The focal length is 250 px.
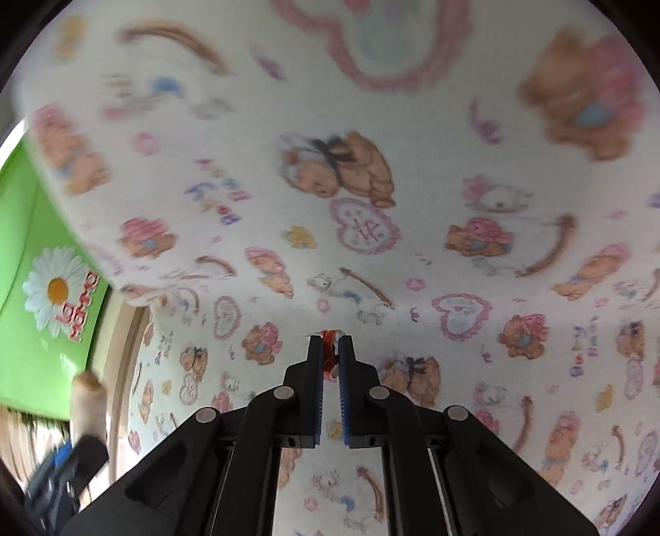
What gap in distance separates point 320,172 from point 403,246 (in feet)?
0.14

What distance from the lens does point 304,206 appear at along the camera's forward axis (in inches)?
3.56

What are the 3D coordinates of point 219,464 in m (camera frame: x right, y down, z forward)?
(-0.033, 0.056, 0.056)

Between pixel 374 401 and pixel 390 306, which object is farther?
pixel 390 306

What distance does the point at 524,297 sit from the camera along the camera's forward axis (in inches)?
3.65

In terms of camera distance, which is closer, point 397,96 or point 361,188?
point 397,96

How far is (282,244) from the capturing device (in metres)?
0.12

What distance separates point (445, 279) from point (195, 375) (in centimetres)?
19.6

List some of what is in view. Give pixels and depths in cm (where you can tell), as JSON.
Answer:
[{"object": "cloth", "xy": [371, 164], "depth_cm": 6.3}, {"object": "red scrap", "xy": [329, 340]}]

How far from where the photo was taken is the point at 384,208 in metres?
0.08

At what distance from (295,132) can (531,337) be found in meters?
0.15

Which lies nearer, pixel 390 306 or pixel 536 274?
pixel 536 274

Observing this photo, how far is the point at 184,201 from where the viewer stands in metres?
0.09

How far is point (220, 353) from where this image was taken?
7.04 inches

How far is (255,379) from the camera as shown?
159 millimetres

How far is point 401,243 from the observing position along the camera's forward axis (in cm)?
9.1

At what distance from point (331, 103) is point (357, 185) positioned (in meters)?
0.03

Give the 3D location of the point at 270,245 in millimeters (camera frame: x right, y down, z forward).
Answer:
(-30, -16, 124)
